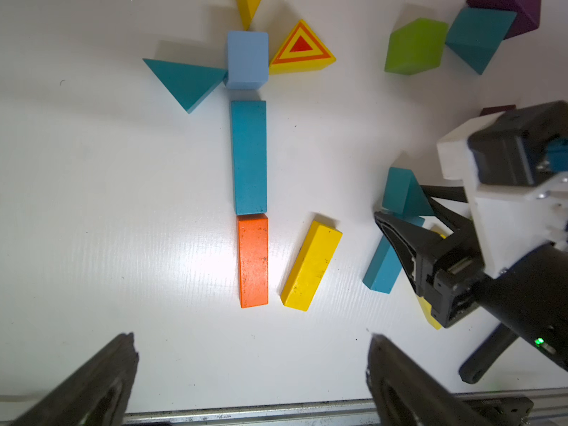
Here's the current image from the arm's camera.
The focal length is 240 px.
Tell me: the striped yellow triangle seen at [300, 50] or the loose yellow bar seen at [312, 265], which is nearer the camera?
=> striped yellow triangle
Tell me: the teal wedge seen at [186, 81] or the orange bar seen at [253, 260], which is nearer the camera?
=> teal wedge
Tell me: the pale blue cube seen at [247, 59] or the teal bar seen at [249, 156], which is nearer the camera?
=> pale blue cube
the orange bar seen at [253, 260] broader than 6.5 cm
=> no
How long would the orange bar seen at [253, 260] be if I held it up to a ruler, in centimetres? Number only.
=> 9.1
